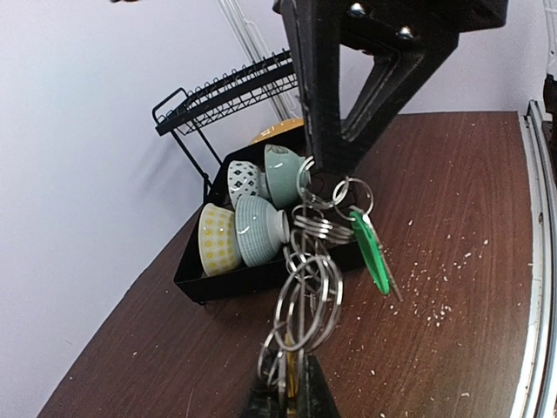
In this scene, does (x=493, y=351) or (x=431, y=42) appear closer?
(x=431, y=42)

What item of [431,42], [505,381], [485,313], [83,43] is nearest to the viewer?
[431,42]

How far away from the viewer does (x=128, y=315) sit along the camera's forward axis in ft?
1.708

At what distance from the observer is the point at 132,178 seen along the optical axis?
589mm

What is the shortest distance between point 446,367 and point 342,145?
26.4cm

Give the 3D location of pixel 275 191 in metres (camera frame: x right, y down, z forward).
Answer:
(-0.019, -0.043, 0.474)

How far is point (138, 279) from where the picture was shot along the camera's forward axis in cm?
60.4

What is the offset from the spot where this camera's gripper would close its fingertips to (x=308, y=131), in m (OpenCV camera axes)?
(0.007, -0.085, 0.016)

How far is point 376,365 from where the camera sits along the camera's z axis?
0.279 metres

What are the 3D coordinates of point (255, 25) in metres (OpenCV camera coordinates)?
(-0.094, -0.569, 0.739)

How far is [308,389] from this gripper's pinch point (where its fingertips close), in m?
0.026

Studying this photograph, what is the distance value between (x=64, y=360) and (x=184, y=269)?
398 mm

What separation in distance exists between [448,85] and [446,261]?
45.4 centimetres

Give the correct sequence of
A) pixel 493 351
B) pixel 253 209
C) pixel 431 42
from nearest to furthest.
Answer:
pixel 431 42
pixel 493 351
pixel 253 209

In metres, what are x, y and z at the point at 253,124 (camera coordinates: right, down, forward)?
(-0.101, -0.282, 0.850)

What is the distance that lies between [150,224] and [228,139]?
1.041 ft

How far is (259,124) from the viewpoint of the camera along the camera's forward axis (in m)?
0.869

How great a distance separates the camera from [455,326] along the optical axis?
10.57 inches

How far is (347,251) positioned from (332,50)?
0.913 feet

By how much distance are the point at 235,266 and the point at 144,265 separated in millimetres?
323

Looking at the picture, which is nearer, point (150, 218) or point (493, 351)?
point (493, 351)

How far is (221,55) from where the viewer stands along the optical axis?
2.407ft

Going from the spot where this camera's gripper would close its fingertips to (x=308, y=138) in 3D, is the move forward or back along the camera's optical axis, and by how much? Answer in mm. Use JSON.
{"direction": "forward", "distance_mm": 19}

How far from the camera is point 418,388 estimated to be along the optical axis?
239mm

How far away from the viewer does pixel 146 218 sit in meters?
0.623

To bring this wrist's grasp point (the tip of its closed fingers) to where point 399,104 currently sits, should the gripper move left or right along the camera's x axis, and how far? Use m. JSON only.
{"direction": "right", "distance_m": 0.044}

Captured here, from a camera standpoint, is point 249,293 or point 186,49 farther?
point 186,49
